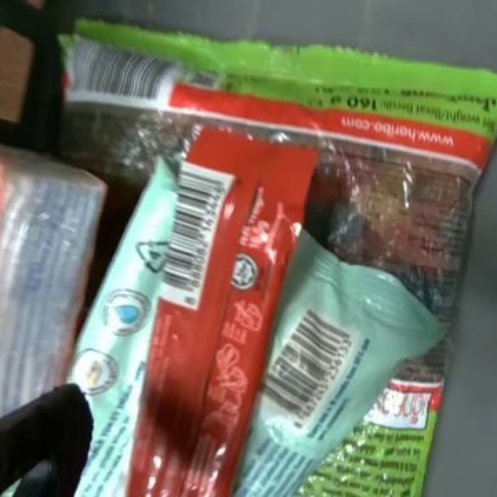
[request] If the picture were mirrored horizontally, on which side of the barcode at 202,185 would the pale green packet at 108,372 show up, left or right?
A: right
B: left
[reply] A
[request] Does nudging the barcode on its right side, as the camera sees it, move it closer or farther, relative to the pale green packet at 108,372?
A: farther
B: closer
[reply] B
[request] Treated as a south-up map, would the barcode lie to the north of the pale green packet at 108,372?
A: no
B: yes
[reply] A
